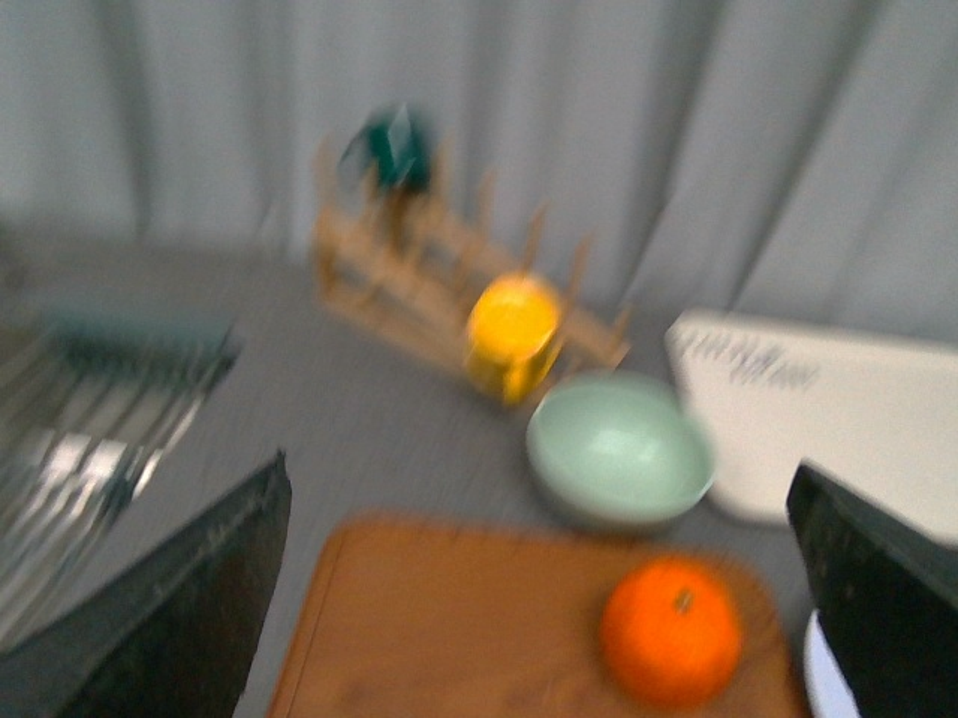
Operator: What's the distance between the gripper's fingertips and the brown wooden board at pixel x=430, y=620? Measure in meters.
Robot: 0.294 meters
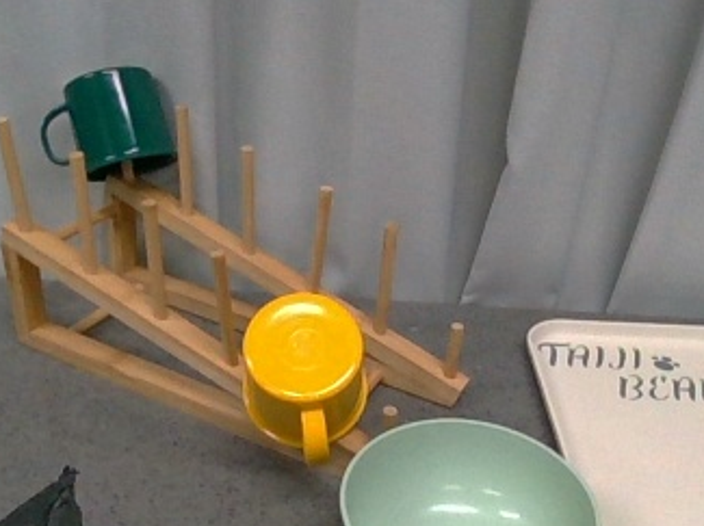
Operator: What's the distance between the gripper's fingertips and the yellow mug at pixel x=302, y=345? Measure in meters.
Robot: 0.378 meters
